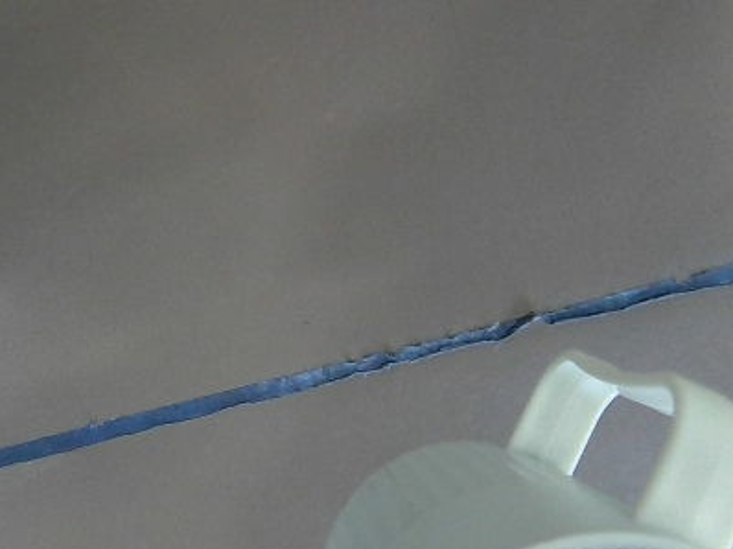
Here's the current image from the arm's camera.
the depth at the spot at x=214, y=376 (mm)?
around 381 mm
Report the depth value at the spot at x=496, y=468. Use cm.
around 21 cm
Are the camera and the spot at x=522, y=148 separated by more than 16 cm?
yes
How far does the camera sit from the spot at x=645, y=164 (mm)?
around 360 mm
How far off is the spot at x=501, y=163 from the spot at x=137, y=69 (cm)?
around 15 cm
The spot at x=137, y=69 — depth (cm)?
around 33 cm
